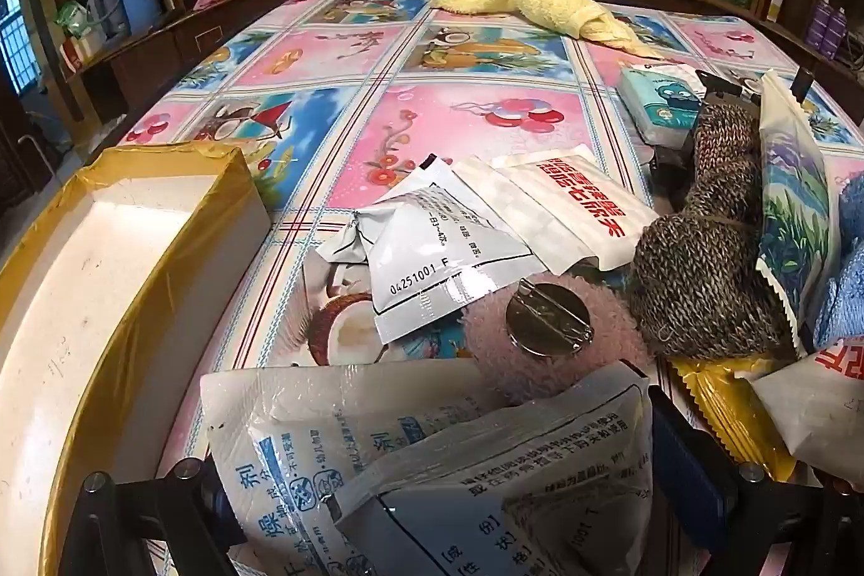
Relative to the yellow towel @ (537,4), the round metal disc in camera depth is closer.
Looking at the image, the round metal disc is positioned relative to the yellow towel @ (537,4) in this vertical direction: down.
